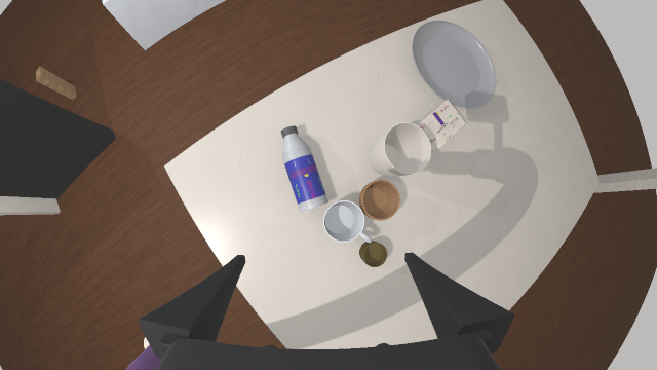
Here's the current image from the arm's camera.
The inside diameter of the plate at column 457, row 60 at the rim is 9.5 inches.
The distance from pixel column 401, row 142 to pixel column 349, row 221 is 7.2 inches.
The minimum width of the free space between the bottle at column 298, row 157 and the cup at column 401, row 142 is 4.0 inches.
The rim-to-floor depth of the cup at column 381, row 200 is 1.9 inches.
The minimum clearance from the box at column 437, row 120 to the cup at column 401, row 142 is 1.8 inches.
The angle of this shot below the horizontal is 83°.
